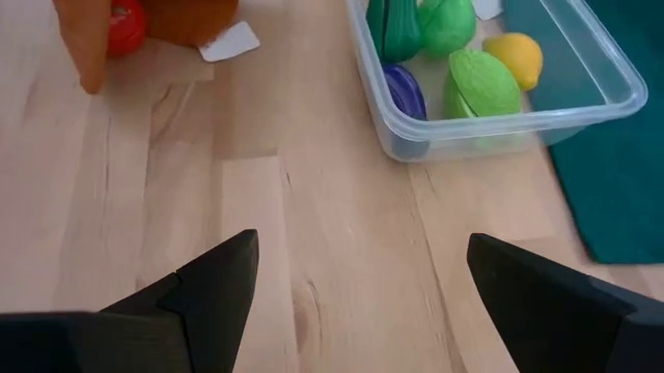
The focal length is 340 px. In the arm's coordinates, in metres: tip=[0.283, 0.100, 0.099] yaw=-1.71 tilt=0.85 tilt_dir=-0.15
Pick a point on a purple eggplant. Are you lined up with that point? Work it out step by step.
Purple eggplant: at (402, 83)
Spot straight below the gripper: (342, 303)
Gap right in the image ≈ 0.042 m
Gap up in the image ≈ 0.147 m
Image right, in the arm's axes = (cos(yaw), sin(yaw)) = (cos(-1.71), sin(-1.71)) = (-0.139, -0.990)
Image up, in the arm's axes = (-sin(yaw), cos(yaw)) = (0.990, -0.139)
Move = gap right × image right + gap up × image up = 0.042 × (-0.139, -0.990) + 0.147 × (0.990, -0.139) = (0.140, -0.062) m
New position = tip + move = (0.283, 0.100) + (0.140, -0.062) = (0.423, 0.038) m
Length of the move = √(0.140² + (-0.062)²) = 0.153 m
Lined up (within 0.02 m)? 0.153 ≥ 0.02, so no
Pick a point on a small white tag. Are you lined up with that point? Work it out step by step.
Small white tag: at (236, 40)
Spot straight below the gripper: (342, 303)
Gap right in the image ≈ -0.092 m
Gap up in the image ≈ 0.216 m
Image right, in the arm's axes = (cos(yaw), sin(yaw)) = (cos(-1.71), sin(-1.71)) = (-0.139, -0.990)
Image up, in the arm's axes = (-sin(yaw), cos(yaw)) = (0.990, -0.139)
Move = gap right × image right + gap up × image up = -0.092 × (-0.139, -0.990) + 0.216 × (0.990, -0.139) = (0.227, 0.061) m
New position = tip + move = (0.283, 0.100) + (0.227, 0.061) = (0.510, 0.161) m
Length of the move = √(0.227² + 0.061²) = 0.235 m
Lined up (within 0.02 m)? 0.235 ≥ 0.02, so no
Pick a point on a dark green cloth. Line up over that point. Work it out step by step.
Dark green cloth: at (607, 160)
Spot straight below the gripper: (342, 303)
Gap right in the image ≈ 0.210 m
Gap up in the image ≈ 0.110 m
Image right, in the arm's axes = (cos(yaw), sin(yaw)) = (cos(-1.71), sin(-1.71)) = (-0.139, -0.990)
Image up, in the arm's axes = (-sin(yaw), cos(yaw)) = (0.990, -0.139)
Move = gap right × image right + gap up × image up = 0.210 × (-0.139, -0.990) + 0.110 × (0.990, -0.139) = (0.080, -0.223) m
New position = tip + move = (0.283, 0.100) + (0.080, -0.223) = (0.363, -0.123) m
Length of the move = √(0.080² + (-0.223)²) = 0.237 m
Already lined up (within 0.02 m)? 0.237 ≥ 0.02, so no
